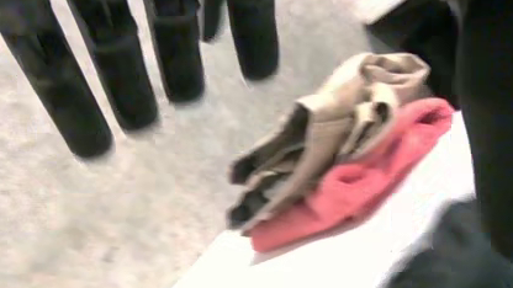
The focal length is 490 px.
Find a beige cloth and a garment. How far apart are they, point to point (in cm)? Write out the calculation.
Beige cloth: pixel (334, 123), depth: about 45.1 cm
Garment: pixel (357, 185), depth: about 46.1 cm
Difference across the image: about 6.1 cm
Depth difference = 46.1 - 45.1 = 1.0 cm
Straight-line distance = sqrt(difference across the image^2 + depth difference^2) = sqrt(6.1^2 + 1.0^2) = 6.2 cm
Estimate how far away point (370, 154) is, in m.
0.471
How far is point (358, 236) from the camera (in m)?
0.460
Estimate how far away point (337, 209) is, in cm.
47.5
